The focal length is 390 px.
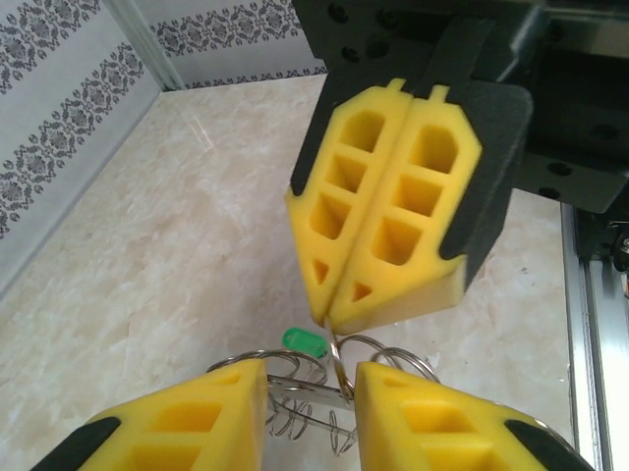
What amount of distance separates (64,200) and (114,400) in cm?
41.6

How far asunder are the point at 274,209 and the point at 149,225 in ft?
0.640

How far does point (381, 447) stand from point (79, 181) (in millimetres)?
770

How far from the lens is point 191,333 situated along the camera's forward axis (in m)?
0.425

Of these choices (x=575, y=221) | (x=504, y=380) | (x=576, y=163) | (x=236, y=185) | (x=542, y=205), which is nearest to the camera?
(x=576, y=163)

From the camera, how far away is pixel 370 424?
0.076 metres

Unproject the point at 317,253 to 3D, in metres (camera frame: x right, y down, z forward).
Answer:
(0.003, 0.004, 0.101)

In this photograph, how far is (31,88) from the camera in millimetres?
619

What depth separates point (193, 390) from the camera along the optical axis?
75mm

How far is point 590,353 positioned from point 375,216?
12.02 inches

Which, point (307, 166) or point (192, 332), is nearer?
point (307, 166)

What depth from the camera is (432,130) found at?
90 millimetres

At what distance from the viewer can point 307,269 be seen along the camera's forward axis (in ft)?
0.336

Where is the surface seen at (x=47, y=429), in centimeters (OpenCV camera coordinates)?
(-27.7, 20.3, 40.6)

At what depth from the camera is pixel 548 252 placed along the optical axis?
35.7 cm

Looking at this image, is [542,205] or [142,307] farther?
[142,307]

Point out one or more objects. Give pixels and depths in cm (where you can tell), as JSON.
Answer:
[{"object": "table", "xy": [177, 226], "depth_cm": 53.7}, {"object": "keyring", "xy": [338, 365]}]

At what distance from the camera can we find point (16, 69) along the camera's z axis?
598 millimetres
